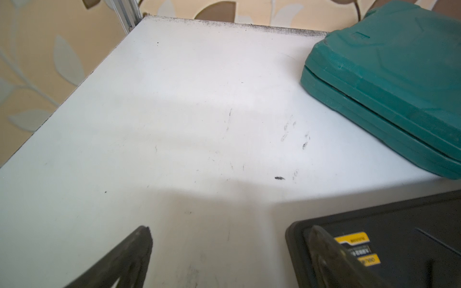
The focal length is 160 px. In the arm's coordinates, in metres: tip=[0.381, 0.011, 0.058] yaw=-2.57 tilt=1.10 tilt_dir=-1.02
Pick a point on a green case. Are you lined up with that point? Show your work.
Green case: at (383, 68)
Going straight down, the gripper lands at: (228, 244)
Offset right in the picture ≈ 0.158 m
Offset up in the picture ≈ 0.141 m
Picture right, in the arm's axes = (cos(yaw), sin(yaw)) = (cos(-2.57), sin(-2.57)) = (-0.841, -0.541)
Picture up, in the arm's axes = (-sin(yaw), cos(yaw)) = (0.541, -0.841)
Move = offset right × picture right + offset up × picture up = 0.158 × (-0.841, -0.541) + 0.141 × (0.541, -0.841) = (-0.057, -0.204) m
Target = tip + move = (0.381, 0.011) + (-0.057, -0.204) = (0.324, -0.193) m
Length of the move = √((-0.057)² + (-0.204)²) = 0.212 m
Lined up (within 0.02 m)? 0.212 ≥ 0.02, so no
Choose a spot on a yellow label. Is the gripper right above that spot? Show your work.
Yellow label: at (368, 260)
Going straight down, the gripper lands at: (228, 244)
Offset right in the picture ≈ 0.093 m
Offset up in the picture ≈ -0.011 m
Picture right, in the arm's axes = (cos(yaw), sin(yaw)) = (cos(-2.57), sin(-2.57)) = (-0.841, -0.541)
Picture up, in the arm's axes = (-sin(yaw), cos(yaw)) = (0.541, -0.841)
Move = offset right × picture right + offset up × picture up = 0.093 × (-0.841, -0.541) + (-0.011) × (0.541, -0.841) = (-0.084, -0.041) m
Target = tip + move = (0.381, 0.011) + (-0.084, -0.041) = (0.297, -0.030) m
Length of the move = √((-0.084)² + (-0.041)²) = 0.093 m
Lined up (within 0.02 m)? 0.093 ≥ 0.02, so no
